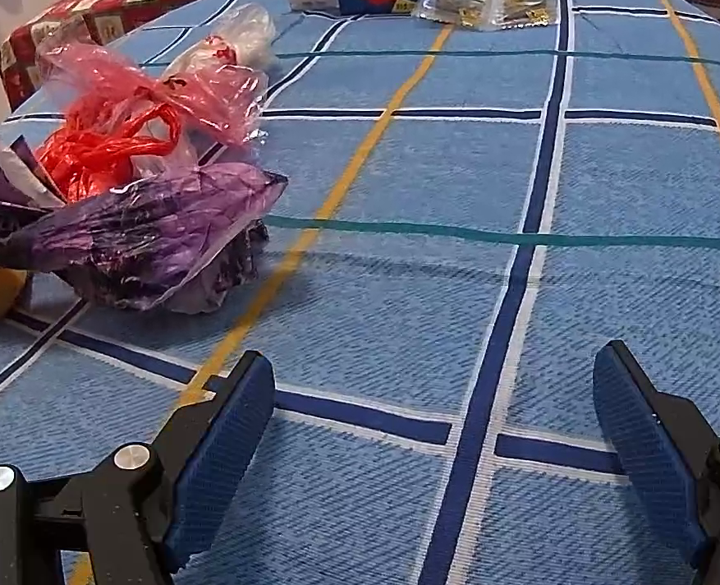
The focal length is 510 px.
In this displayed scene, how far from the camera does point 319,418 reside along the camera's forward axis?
0.127 m

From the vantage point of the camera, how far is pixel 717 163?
161mm

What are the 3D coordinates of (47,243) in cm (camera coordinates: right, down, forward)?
(-10.6, -1.2, 14.6)

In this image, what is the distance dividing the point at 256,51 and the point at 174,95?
0.252 feet

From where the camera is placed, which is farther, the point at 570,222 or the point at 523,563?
the point at 570,222

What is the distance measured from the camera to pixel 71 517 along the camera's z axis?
0.069m

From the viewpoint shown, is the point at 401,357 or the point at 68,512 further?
the point at 401,357

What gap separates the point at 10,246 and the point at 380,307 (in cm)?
12.9

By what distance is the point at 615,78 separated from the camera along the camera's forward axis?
0.220 meters

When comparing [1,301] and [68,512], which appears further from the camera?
[1,301]

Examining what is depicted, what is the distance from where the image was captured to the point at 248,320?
0.160m

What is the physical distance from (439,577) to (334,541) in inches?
0.94

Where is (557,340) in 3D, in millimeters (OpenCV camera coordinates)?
(53, 14, 129)

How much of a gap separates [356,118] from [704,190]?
163 mm

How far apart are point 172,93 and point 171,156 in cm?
3.6

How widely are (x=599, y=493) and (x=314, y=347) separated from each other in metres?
0.086

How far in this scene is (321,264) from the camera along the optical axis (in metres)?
0.173

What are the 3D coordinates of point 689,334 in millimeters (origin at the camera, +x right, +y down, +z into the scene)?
(89, 14, 118)

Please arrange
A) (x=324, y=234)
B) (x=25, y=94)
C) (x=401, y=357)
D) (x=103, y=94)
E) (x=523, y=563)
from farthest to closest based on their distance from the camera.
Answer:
(x=25, y=94)
(x=103, y=94)
(x=324, y=234)
(x=401, y=357)
(x=523, y=563)

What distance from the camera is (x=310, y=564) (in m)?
0.100

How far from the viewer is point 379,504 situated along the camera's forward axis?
0.352 ft

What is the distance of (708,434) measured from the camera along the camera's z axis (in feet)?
0.236

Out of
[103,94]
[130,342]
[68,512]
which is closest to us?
[68,512]
